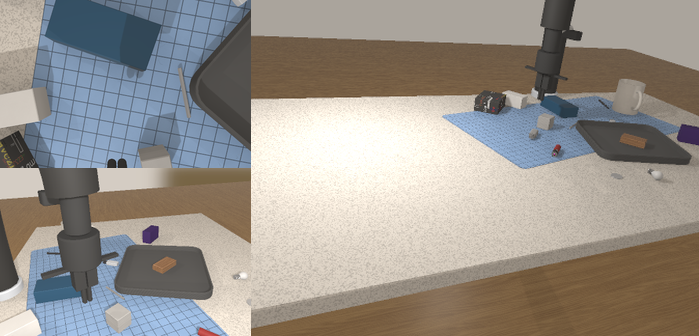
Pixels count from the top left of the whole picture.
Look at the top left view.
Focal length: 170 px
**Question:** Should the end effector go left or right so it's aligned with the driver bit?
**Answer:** right

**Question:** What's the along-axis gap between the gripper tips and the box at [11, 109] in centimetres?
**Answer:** 2.7 cm

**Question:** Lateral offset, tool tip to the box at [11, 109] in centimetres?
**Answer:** 11.7 cm to the left

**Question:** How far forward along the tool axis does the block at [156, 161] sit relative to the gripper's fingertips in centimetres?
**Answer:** 2.6 cm

